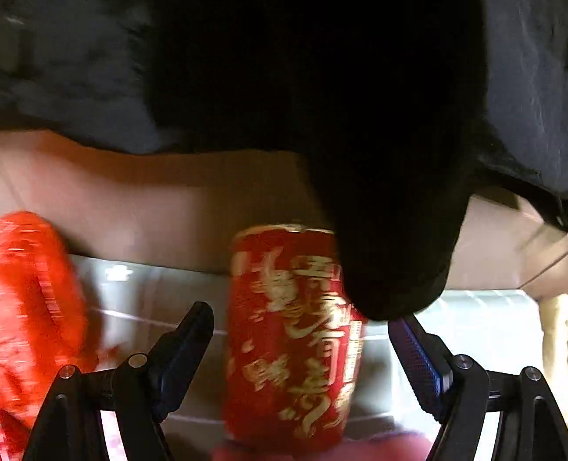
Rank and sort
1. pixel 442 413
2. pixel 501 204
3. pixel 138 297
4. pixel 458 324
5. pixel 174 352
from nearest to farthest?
pixel 442 413, pixel 174 352, pixel 501 204, pixel 138 297, pixel 458 324

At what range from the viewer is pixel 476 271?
15.3 cm

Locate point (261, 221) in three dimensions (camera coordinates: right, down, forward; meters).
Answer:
(-0.009, -0.004, 0.113)

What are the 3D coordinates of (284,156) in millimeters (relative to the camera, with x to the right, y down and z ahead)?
(0, -25, 89)

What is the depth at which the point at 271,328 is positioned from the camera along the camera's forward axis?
0.264 ft

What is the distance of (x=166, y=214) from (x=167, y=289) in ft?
0.15

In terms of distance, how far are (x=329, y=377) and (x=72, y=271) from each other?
0.399ft

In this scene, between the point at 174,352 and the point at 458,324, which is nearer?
the point at 174,352

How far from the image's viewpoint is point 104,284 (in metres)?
0.12

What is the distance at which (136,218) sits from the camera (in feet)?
0.36

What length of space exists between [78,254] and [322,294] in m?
0.15

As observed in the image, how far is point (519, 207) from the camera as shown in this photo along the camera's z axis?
0.342 ft

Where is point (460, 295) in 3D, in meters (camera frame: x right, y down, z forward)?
(0.132, 0.049, 0.168)

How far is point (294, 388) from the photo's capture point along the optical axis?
0.247ft

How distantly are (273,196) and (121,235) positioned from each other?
8.2 centimetres

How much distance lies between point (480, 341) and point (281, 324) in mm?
174

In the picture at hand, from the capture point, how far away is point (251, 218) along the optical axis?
0.367 ft

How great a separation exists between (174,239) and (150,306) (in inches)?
1.58

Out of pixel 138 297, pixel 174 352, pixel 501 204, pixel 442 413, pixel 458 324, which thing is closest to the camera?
pixel 442 413

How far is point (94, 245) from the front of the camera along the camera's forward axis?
0.12m

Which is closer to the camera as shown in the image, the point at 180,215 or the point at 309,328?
the point at 309,328

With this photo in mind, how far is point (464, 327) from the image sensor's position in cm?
15.5

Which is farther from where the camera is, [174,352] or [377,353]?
[377,353]
